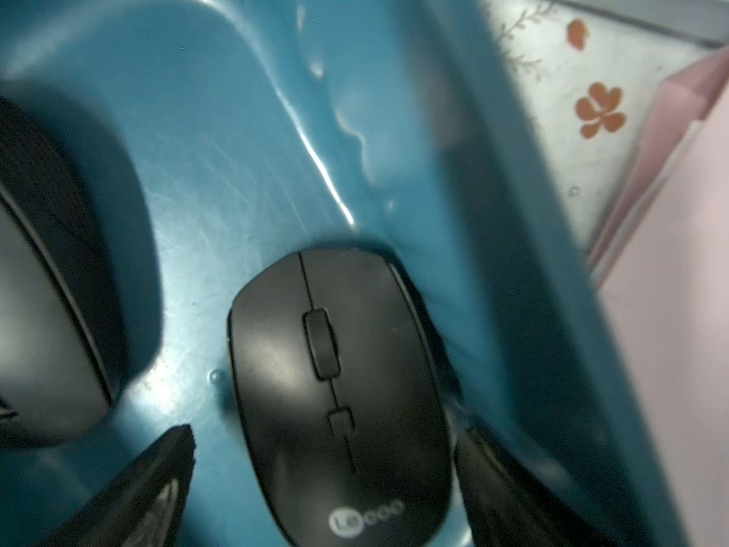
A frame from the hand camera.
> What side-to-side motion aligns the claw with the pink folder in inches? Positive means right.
4.4
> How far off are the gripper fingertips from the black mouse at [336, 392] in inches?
0.7
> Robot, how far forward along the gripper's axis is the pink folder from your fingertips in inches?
0.8
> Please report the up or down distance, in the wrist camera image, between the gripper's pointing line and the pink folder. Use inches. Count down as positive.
-1.6
